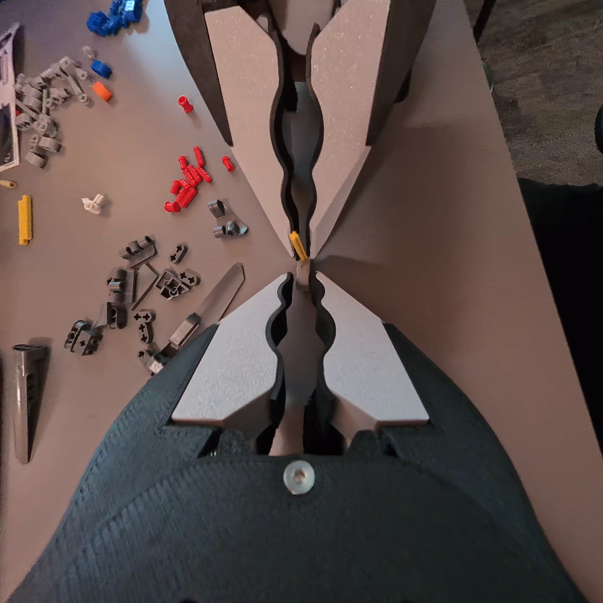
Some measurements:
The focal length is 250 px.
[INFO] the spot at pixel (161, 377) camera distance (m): 0.074
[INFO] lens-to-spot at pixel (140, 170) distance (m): 0.198
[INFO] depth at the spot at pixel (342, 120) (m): 0.102
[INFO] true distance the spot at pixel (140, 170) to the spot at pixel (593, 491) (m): 0.335
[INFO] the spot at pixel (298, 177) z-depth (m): 0.170
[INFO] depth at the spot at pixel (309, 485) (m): 0.049
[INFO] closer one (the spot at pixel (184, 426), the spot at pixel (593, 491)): spot at pixel (184, 426)
